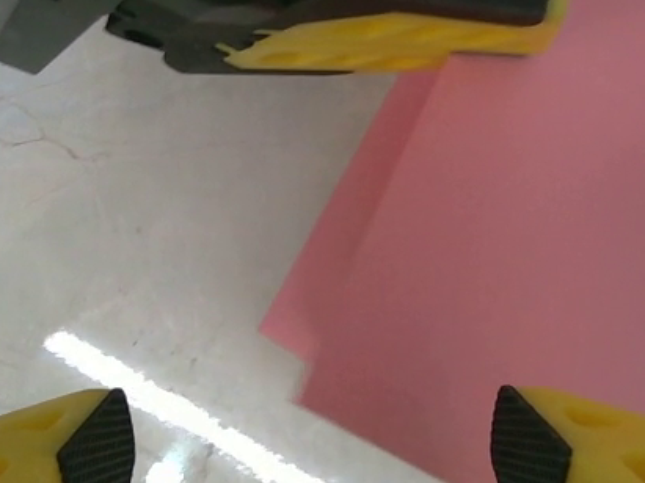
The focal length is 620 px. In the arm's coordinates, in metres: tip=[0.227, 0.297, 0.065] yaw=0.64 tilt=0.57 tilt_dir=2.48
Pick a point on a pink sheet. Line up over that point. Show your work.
Pink sheet: at (583, 223)
Where the gripper would land: (351, 353)
Gap right in the picture ≈ 0.053 m
Gap up in the picture ≈ 0.030 m
Picture right, in the arm's axes = (cos(yaw), sin(yaw)) = (cos(0.64), sin(0.64)) = (0.802, 0.597)
Picture up, in the arm's axes = (-sin(yaw), cos(yaw)) = (-0.597, 0.802)
Move = gap right × picture right + gap up × picture up = 0.053 × (0.802, 0.597) + 0.030 × (-0.597, 0.802) = (0.025, 0.056) m
Goal = tip + move = (0.227, 0.297) + (0.025, 0.056) = (0.252, 0.353) m
Distance to move = √(0.025² + 0.056²) = 0.061 m
Already lined up (within 0.02 m)? 0.061 ≥ 0.02, so no
